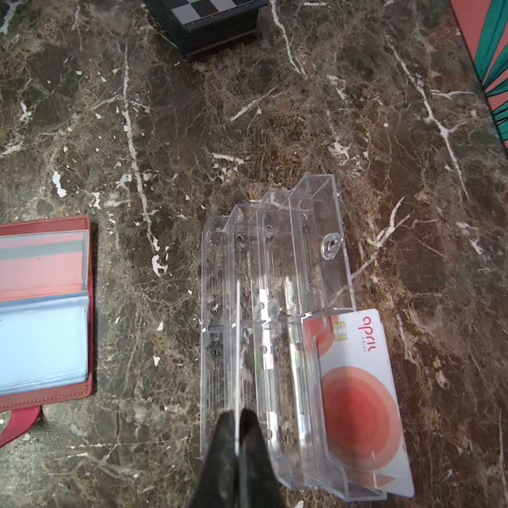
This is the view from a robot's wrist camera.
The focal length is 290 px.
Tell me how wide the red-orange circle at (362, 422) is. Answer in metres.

~0.045 metres

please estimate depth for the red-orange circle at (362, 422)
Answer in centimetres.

~17.2 centimetres

